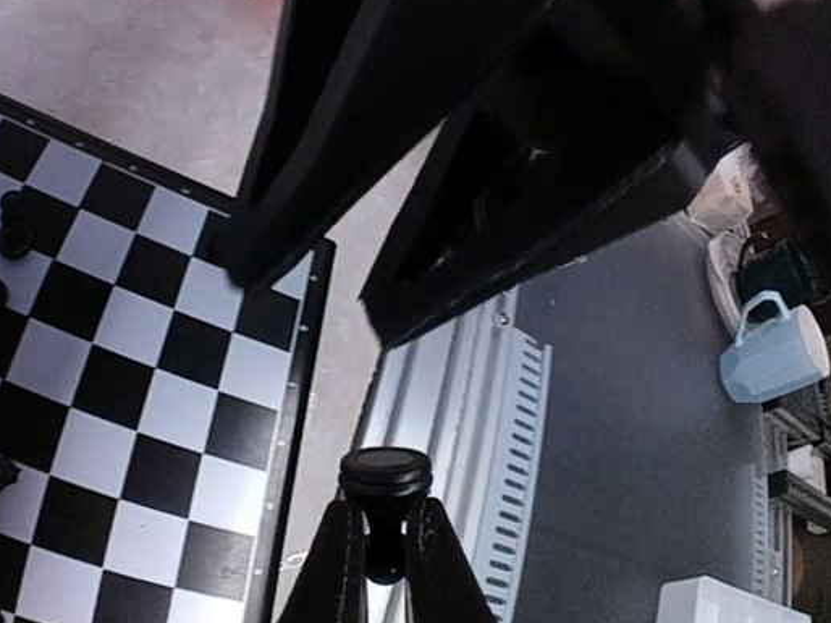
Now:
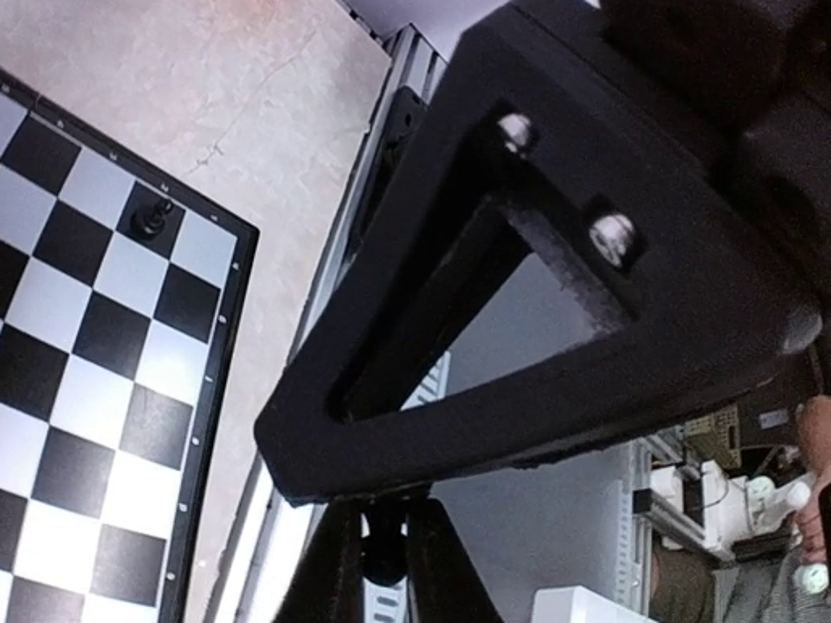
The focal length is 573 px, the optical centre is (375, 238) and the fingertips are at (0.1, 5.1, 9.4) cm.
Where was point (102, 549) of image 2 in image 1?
[189, 546]
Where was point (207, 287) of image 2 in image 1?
[286, 299]
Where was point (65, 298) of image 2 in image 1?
[148, 319]
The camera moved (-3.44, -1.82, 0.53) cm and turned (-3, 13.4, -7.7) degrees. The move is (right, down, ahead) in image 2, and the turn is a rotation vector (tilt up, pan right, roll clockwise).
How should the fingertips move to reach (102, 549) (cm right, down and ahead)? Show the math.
Match in image 1: (189, 546)
Lens distortion: too large to triangulate
Estimated depth ≈ 18.9 cm
Right of the camera ≈ -11.0 cm
Down from the camera ≈ 12.5 cm
From the fingertips = (right, down, depth) - fingertips = (-11.0, 12.5, 18.9) - (0.1, 5.1, 9.4) = (-11.1, 7.4, 9.5) cm
Between the fingers? no
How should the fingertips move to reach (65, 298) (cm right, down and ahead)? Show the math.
Match in image 1: (148, 319)
Lens distortion: too large to triangulate
Estimated depth ≈ 21.9 cm
Right of the camera ≈ -13.2 cm
Down from the camera ≈ 2.6 cm
From the fingertips = (right, down, depth) - fingertips = (-13.2, 2.6, 21.9) - (0.1, 5.1, 9.4) = (-13.3, -2.5, 12.5) cm
Between the fingers? no
